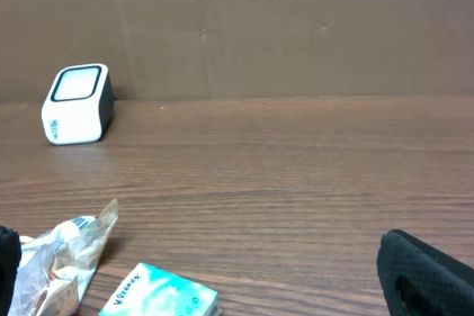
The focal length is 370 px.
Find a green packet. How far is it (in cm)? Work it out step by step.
Location: (154, 294)
Edge pixels: (116, 290), (214, 290)
Span in the image = 214 − 116 = 98 px
True span ≈ 7.5 cm
Depth = focal length × true span ÷ span in the image = 370 × 7.5 ÷ 98 = 28.3 cm
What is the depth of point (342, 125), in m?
0.509
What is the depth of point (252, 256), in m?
0.322
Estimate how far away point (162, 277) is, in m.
0.278
